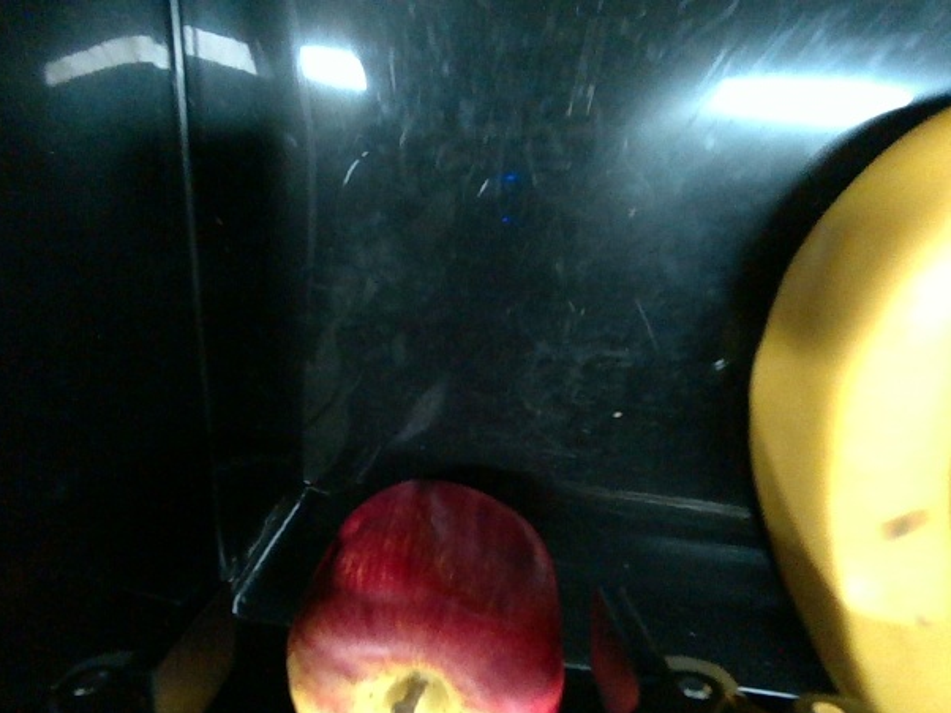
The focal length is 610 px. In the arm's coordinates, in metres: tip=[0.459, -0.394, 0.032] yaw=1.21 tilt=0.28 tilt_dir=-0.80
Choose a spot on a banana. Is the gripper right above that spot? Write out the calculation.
Banana: at (850, 380)
Where the gripper would land: (412, 617)
Error right in the picture ~ 0.095 m
Error up in the picture ~ 0.071 m
Picture right, in the arm's axes = (cos(yaw), sin(yaw)) = (cos(1.21), sin(1.21)) = (0.353, 0.936)
Picture up, in the arm's axes = (-sin(yaw), cos(yaw)) = (-0.936, 0.353)
Move = error right * picture right + error up * picture up = 0.095 * (0.353, 0.936) + 0.071 * (-0.936, 0.353) = (-0.033, 0.114) m
Target = tip + move = (0.459, -0.394) + (-0.033, 0.114) = (0.426, -0.280) m
Length of the move = sqrt((-0.033)**2 + 0.114**2) = 0.119 m
Lined up (within 0.02 m)? 0.119 >= 0.02, so no
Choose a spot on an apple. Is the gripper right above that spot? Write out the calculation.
Apple: at (425, 636)
Where the gripper would land: (412, 617)
Error right in the picture ~ 0.009 m
Error up in the picture ~ 0.021 m, ignoring height (the point only appears below the landing spot because of the viewpoint)
Picture right, in the arm's axes = (cos(yaw), sin(yaw)) = (cos(1.21), sin(1.21)) = (0.353, 0.936)
Picture up, in the arm's axes = (-sin(yaw), cos(yaw)) = (-0.936, 0.353)
Move = error right * picture right + error up * picture up = 0.009 * (0.353, 0.936) + 0.021 * (-0.936, 0.353) = (-0.016, 0.016) m
Target = tip + move = (0.459, -0.394) + (-0.016, 0.016) = (0.443, -0.378) m
Length of the move = sqrt((-0.016)**2 + 0.016**2) = 0.023 m
Lined up (within 0.02 m)? 0.023 >= 0.02, so no
